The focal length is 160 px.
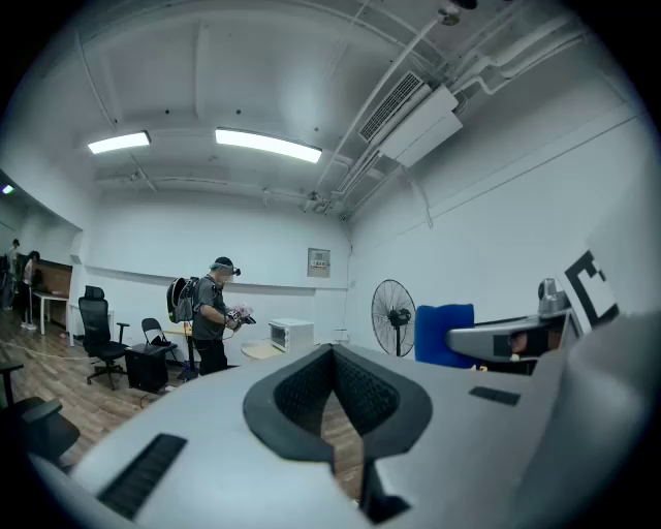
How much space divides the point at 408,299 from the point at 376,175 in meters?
2.071

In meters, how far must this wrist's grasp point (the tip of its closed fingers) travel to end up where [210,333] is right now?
1.614

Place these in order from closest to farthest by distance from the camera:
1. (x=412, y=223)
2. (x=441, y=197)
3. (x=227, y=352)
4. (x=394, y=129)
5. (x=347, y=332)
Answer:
(x=394, y=129), (x=441, y=197), (x=412, y=223), (x=227, y=352), (x=347, y=332)

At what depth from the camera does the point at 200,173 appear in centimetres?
208.5

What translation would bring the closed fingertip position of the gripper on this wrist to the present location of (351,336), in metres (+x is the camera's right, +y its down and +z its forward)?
(0.439, 1.369, 2.884)

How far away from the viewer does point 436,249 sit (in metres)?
1.615

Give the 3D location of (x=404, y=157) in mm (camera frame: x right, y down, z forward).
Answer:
(954, -1390, 1651)

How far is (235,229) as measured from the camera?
2.576 m

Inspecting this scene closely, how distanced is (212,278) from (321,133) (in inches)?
91.87

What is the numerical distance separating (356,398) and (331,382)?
2.8cm

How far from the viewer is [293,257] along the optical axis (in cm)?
294.3

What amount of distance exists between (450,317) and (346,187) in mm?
2866

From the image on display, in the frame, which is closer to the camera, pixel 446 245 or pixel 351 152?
pixel 446 245

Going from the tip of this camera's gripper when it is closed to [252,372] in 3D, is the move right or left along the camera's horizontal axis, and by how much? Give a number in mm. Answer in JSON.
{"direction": "left", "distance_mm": 47}

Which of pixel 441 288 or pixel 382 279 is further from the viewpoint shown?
pixel 382 279

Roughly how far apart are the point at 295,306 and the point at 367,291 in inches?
52.77

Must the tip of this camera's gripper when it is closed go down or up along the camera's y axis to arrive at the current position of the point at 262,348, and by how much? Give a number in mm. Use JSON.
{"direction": "down", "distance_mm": 751}

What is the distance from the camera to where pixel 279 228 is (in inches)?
114.77

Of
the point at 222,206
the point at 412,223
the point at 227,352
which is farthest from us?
the point at 222,206

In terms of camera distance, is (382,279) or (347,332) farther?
(347,332)

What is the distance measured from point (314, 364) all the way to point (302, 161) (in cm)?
287.4

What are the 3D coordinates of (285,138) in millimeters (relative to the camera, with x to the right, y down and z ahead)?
(-516, -1496, 1503)

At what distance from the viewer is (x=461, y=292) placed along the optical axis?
4.244 ft

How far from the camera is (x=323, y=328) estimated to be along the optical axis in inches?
116.47

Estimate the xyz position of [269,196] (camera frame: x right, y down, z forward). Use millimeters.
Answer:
(-1207, -1387, 2859)

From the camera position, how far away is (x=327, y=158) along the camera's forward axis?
7.283ft

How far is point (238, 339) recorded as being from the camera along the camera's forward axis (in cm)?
236.3
